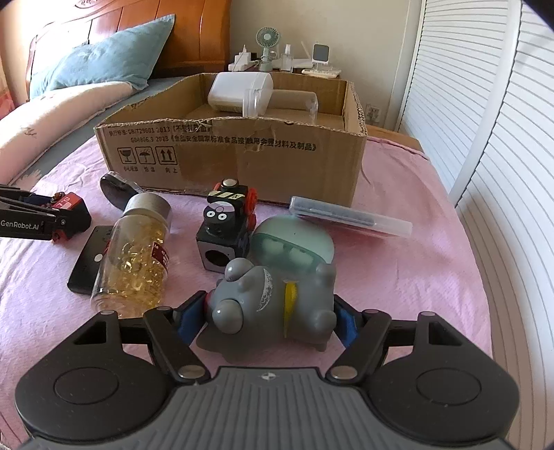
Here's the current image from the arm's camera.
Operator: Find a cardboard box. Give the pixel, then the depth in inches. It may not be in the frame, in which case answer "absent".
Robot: [228, 155], 8 inches
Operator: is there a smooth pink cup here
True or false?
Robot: false
